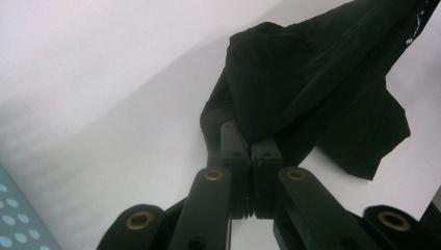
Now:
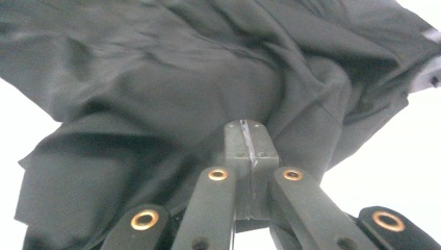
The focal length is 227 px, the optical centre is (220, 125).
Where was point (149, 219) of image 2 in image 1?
on the gripper
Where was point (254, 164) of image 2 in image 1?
moved
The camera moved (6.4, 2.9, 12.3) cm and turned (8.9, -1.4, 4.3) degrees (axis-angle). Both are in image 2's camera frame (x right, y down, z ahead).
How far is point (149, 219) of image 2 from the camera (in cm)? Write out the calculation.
In image 1: it moves with the camera, so can't triangulate
Depth ~ 5.8 cm
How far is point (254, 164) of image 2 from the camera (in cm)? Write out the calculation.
In image 1: it moved, so can't triangulate
Depth ~ 7.8 cm
